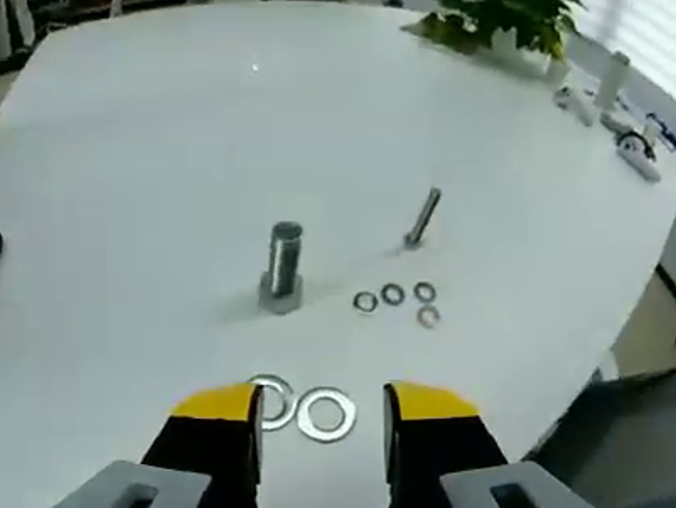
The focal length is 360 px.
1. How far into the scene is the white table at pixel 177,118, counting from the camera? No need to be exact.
38 cm
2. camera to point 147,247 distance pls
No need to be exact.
26 cm
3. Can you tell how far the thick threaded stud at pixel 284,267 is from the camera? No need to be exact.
22 cm
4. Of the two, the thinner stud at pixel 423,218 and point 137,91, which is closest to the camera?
the thinner stud at pixel 423,218
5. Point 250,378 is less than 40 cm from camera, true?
yes
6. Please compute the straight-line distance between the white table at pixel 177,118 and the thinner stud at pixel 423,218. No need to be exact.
31 cm
